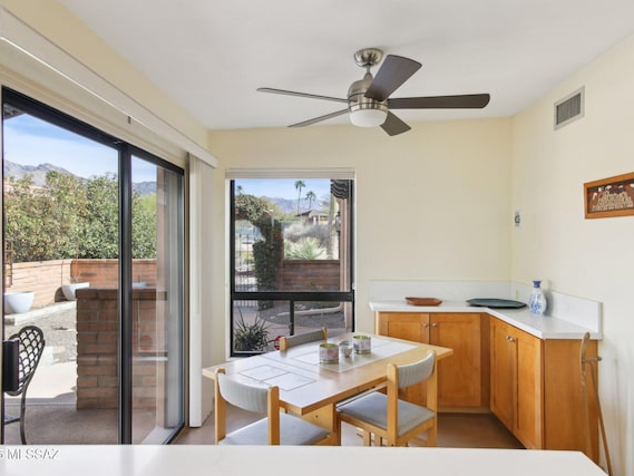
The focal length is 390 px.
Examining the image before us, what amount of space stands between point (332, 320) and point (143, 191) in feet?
6.78

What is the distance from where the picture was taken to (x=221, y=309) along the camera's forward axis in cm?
368

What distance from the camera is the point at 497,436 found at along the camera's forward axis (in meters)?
2.88

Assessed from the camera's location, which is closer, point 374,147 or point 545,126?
point 545,126

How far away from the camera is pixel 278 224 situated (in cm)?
381

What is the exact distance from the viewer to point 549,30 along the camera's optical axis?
1.95 m

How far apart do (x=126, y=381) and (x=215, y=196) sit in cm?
181

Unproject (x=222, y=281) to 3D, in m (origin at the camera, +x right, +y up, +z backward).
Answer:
(-0.89, -0.41, -3.68)

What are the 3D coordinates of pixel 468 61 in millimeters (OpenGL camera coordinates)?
(888, 1032, -2283)

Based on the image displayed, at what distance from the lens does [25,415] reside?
1676mm

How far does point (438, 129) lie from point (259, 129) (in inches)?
64.4

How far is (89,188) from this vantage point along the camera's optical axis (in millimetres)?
2101

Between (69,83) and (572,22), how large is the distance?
2399mm

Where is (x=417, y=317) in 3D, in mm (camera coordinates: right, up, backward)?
(801, -632, -3113)

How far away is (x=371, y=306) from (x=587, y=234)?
1625 millimetres

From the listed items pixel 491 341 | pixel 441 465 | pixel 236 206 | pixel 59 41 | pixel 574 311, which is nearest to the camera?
pixel 441 465

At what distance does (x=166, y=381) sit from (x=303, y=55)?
247 cm

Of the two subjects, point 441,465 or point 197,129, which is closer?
point 441,465

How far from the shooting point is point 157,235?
2809 millimetres

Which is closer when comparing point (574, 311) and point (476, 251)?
point (574, 311)

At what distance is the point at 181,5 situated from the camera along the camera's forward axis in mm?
1715

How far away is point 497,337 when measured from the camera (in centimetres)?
296

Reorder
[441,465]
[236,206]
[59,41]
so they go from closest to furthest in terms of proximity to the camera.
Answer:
[441,465]
[59,41]
[236,206]
